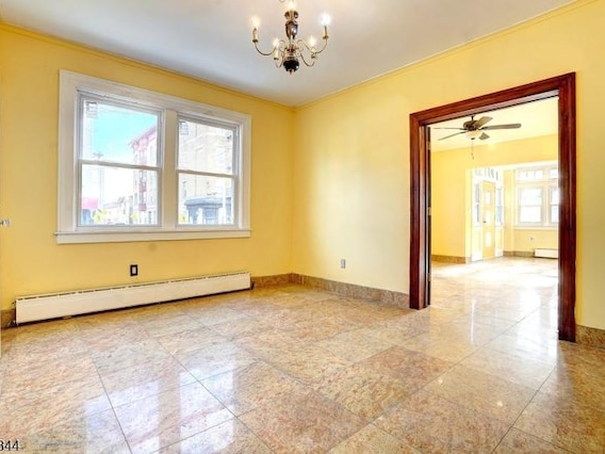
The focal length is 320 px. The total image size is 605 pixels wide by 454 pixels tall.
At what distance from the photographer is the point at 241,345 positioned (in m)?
2.54

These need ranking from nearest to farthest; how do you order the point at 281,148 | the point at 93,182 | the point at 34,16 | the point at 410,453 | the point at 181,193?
1. the point at 410,453
2. the point at 34,16
3. the point at 93,182
4. the point at 181,193
5. the point at 281,148

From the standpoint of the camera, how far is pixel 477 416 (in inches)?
63.9

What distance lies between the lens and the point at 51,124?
3146mm

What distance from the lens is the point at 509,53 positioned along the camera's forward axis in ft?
9.60

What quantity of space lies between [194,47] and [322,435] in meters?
3.53

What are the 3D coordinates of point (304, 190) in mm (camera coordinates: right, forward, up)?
(24, 5016, 575)

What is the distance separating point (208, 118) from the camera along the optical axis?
167 inches

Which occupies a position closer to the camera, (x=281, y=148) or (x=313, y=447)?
(x=313, y=447)

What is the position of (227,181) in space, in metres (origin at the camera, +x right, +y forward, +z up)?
(-1.06, 4.54, 0.64)

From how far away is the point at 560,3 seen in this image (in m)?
2.58

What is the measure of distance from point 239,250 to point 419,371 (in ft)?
9.90

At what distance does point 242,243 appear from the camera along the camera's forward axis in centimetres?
458

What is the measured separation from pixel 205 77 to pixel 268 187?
1692 millimetres

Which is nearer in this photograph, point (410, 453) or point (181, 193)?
point (410, 453)

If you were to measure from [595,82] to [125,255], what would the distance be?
4650 mm

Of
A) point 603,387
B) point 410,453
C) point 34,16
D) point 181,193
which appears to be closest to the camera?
point 410,453

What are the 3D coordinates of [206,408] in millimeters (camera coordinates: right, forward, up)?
(-503, 1674, -947)

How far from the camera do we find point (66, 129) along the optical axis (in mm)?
3215

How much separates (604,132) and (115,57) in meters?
4.62

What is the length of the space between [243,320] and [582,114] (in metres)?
3.43

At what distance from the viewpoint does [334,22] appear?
9.31 feet

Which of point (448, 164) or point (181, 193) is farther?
point (448, 164)
